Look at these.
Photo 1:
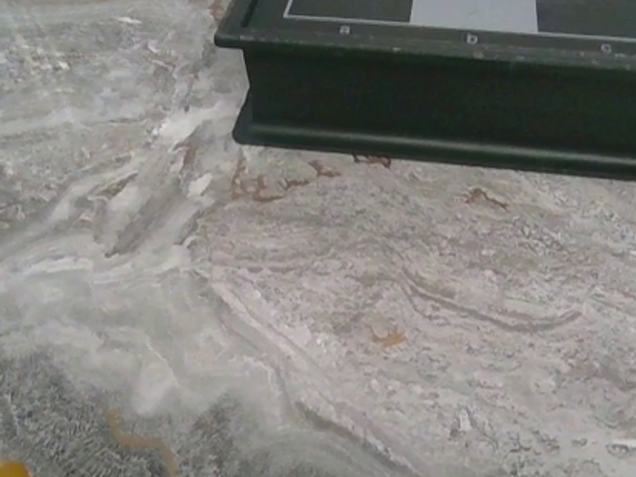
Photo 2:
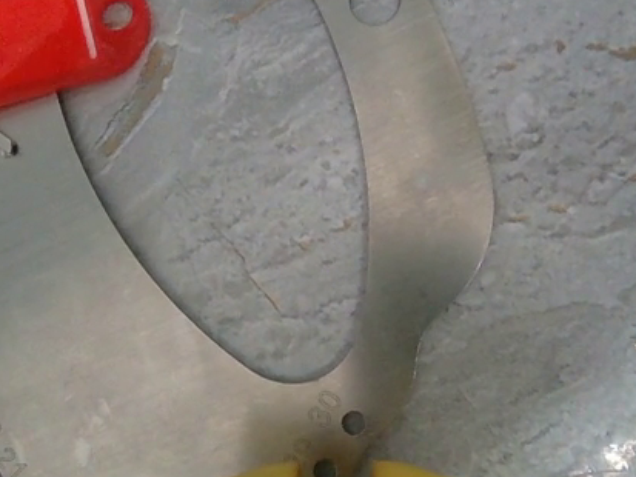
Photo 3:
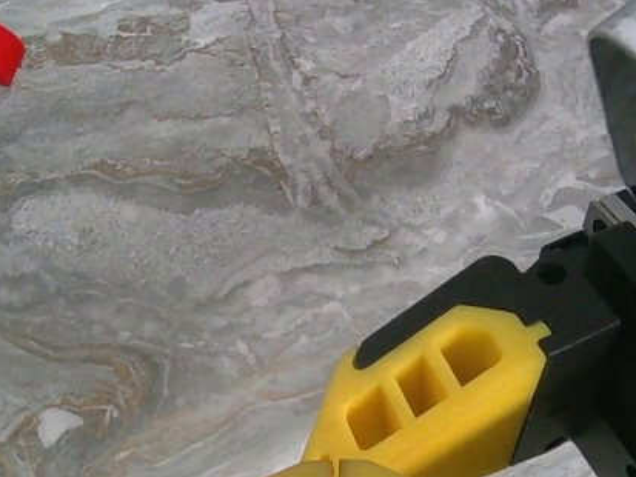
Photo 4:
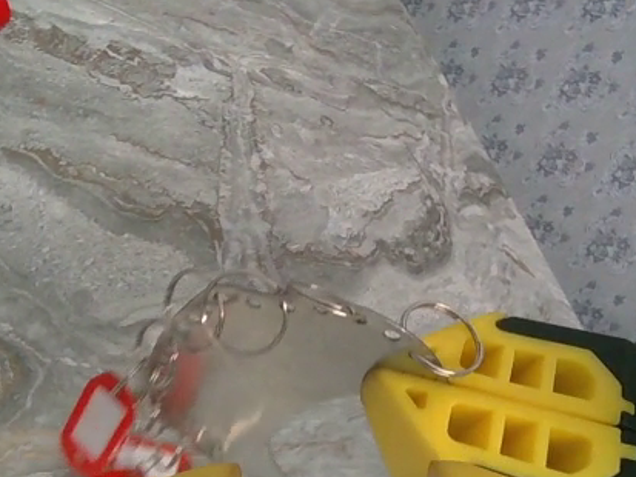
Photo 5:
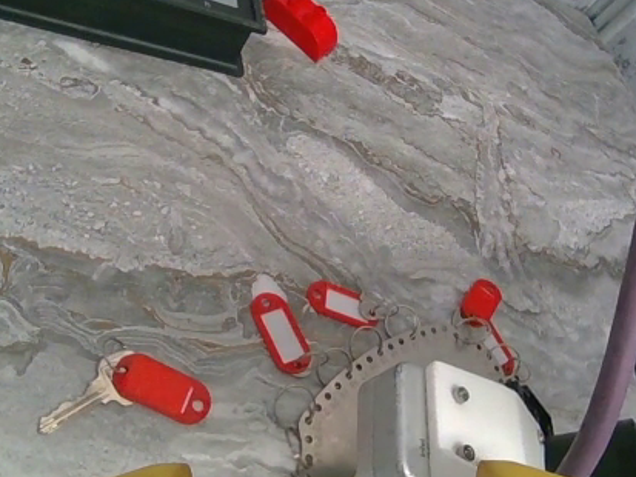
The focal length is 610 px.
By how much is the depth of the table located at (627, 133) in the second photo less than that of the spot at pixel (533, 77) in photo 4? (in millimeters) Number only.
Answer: 617
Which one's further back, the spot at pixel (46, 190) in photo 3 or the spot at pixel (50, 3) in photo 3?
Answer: spot at pixel (50, 3) in photo 3
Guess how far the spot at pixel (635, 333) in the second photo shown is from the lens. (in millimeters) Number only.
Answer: 99
